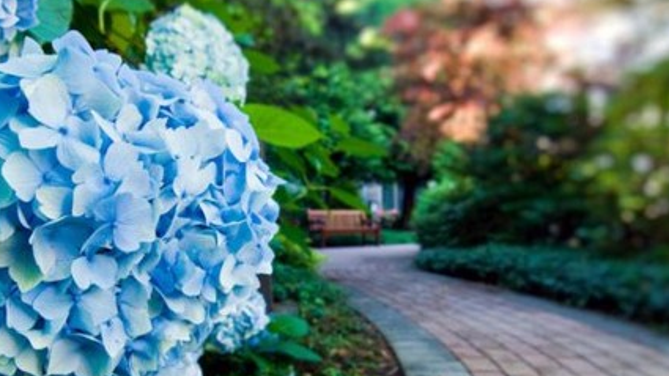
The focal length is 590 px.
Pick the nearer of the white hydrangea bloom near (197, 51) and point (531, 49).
Point (531, 49)

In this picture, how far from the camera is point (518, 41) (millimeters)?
523 millimeters

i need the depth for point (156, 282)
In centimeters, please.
45 centimeters

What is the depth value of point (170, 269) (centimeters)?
45 centimeters

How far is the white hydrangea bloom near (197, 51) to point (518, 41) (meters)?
0.49 meters

